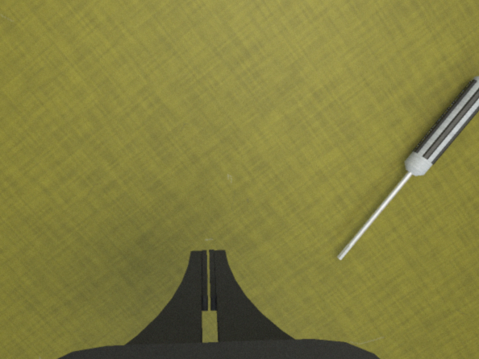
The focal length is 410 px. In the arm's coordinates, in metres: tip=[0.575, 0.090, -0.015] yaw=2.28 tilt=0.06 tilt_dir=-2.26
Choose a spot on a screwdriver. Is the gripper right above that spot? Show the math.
Screwdriver: at (437, 140)
Going straight down, the gripper lands at: (207, 185)
Gap right in the picture ~ 0.119 m
Gap up in the picture ~ 0.025 m
Picture right, in the arm's axes = (cos(yaw), sin(yaw)) = (cos(2.28), sin(2.28)) = (-0.651, 0.759)
Picture up, in the arm's axes = (-sin(yaw), cos(yaw)) = (-0.759, -0.651)
Move = gap right * picture right + gap up * picture up = 0.119 * (-0.651, 0.759) + 0.025 * (-0.759, -0.651) = (-0.096, 0.074) m
Goal = tip + move = (0.575, 0.090) + (-0.096, 0.074) = (0.479, 0.164) m
Distance to move = sqrt((-0.096)**2 + 0.074**2) = 0.121 m
Lined up (within 0.02 m)? 0.121 >= 0.02, so no
